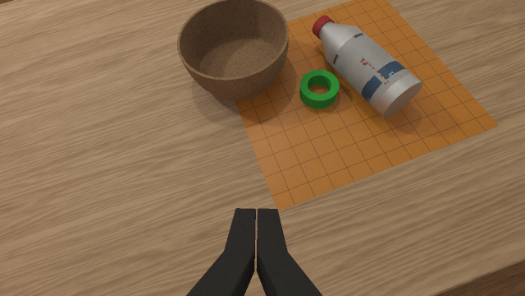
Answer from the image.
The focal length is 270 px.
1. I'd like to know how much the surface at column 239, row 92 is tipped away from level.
78 deg
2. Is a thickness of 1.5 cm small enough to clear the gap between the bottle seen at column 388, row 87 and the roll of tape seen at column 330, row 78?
no
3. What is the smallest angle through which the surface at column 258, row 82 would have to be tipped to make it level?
84 deg
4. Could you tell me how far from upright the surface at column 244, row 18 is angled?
12 deg
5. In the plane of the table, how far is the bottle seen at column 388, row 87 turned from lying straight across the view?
58 deg
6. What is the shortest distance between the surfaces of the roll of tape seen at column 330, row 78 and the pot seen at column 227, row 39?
3.0 cm
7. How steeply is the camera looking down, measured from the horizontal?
64 deg
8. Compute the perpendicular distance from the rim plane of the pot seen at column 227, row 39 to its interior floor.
5.5 cm
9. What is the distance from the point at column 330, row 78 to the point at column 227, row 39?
18.0 cm
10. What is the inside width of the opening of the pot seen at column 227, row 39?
14.3 cm
